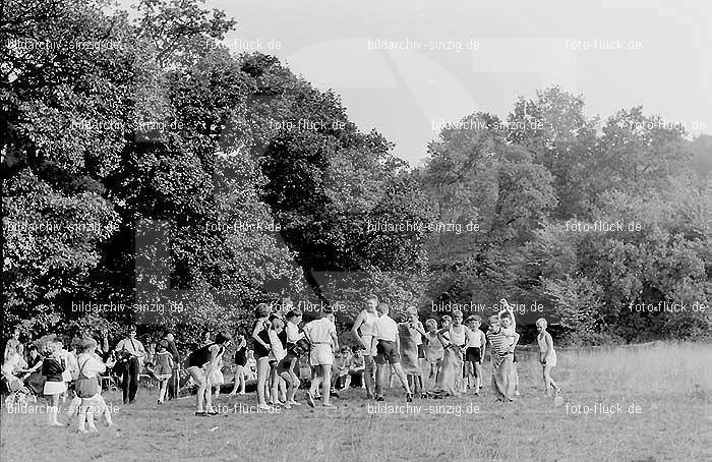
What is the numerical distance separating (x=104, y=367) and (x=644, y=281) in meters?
25.1

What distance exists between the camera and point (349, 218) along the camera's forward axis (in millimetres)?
38281

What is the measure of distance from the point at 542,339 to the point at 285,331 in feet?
17.8

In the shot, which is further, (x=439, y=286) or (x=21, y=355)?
(x=439, y=286)

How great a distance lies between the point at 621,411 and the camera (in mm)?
18625

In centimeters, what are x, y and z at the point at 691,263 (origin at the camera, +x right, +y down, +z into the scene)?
(1184, 113, 3544)

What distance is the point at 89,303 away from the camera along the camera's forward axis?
2684 cm

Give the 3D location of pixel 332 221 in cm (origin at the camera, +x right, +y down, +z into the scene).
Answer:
(-91, -37, 3800)

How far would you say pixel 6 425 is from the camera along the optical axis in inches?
675

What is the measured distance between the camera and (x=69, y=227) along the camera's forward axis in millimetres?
23141

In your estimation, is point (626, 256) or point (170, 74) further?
point (626, 256)

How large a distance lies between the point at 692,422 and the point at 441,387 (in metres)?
5.90

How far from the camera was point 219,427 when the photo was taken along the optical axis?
16.8 m

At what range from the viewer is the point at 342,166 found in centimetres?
3856

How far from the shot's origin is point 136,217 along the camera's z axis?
88.6 feet

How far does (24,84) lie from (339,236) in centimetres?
1582

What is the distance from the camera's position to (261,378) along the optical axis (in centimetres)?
1858

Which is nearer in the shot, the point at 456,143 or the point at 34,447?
the point at 34,447

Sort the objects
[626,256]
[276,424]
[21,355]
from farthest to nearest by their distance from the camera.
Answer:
[626,256] > [21,355] > [276,424]

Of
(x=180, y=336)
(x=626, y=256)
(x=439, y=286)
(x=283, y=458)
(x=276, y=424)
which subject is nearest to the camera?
(x=283, y=458)

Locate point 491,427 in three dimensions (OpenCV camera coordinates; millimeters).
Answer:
(2239, 3245, 16531)

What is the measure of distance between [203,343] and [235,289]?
6965 millimetres

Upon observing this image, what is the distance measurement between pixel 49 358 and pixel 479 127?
121 ft
